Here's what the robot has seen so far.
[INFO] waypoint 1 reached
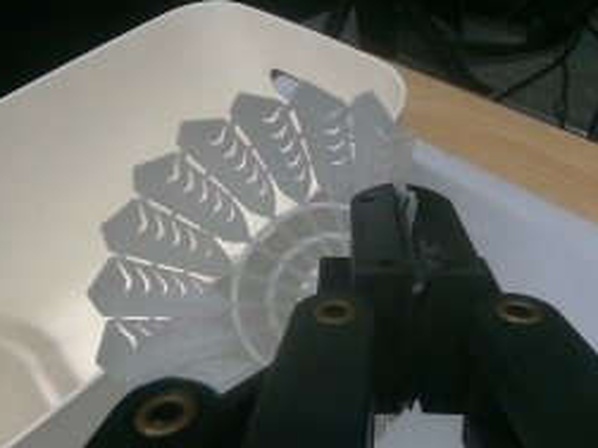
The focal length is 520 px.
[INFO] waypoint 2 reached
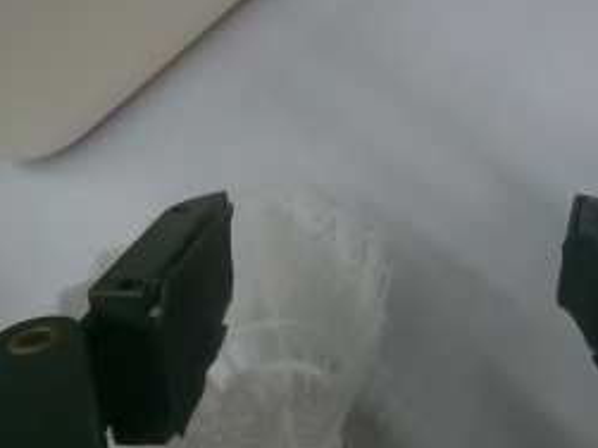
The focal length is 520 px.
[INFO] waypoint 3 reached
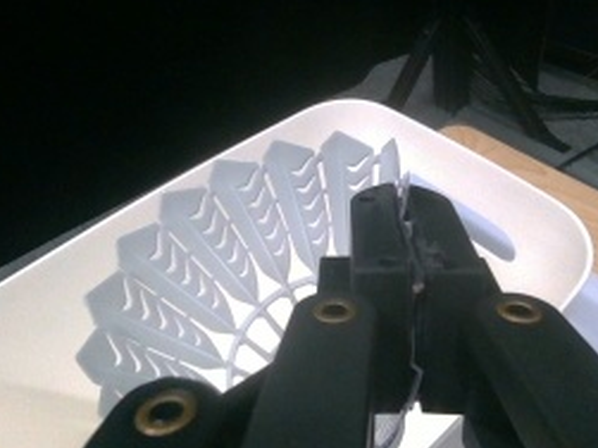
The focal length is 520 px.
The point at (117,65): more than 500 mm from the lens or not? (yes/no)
Yes
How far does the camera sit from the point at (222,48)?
Roughly 1197 mm.
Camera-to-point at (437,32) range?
I'd say 1376 mm.
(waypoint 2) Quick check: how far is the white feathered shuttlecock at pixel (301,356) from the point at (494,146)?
roughly 92 mm
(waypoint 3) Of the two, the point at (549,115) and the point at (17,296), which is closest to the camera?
It's the point at (17,296).
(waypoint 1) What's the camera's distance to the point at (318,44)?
Roughly 277 mm.
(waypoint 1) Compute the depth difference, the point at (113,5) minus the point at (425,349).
1059 mm farther.
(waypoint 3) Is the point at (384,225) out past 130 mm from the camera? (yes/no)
No
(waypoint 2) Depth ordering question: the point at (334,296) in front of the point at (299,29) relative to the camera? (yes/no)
Yes
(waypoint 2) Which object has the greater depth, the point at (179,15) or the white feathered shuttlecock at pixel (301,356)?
The farther one is the point at (179,15).
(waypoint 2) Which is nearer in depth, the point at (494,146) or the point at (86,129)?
The nearer one is the point at (494,146).
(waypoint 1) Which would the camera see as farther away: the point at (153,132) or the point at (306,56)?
Looks like the point at (153,132).
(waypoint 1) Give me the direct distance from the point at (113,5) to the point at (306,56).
It's about 1011 mm.
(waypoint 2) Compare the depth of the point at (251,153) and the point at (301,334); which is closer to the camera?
It's the point at (301,334).
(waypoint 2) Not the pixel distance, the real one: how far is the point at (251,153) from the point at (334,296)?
Looks like 62 mm.
